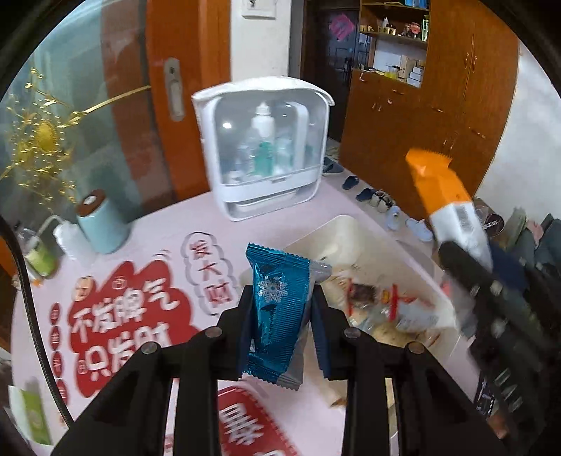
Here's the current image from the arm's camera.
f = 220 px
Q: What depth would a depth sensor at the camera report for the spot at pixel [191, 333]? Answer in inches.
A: around 12.5 in
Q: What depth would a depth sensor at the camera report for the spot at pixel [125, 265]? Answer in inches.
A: around 15.7 in
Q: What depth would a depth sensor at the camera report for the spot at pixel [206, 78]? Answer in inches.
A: around 14.5 in
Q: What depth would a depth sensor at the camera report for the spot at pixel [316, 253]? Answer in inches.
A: around 15.5 in
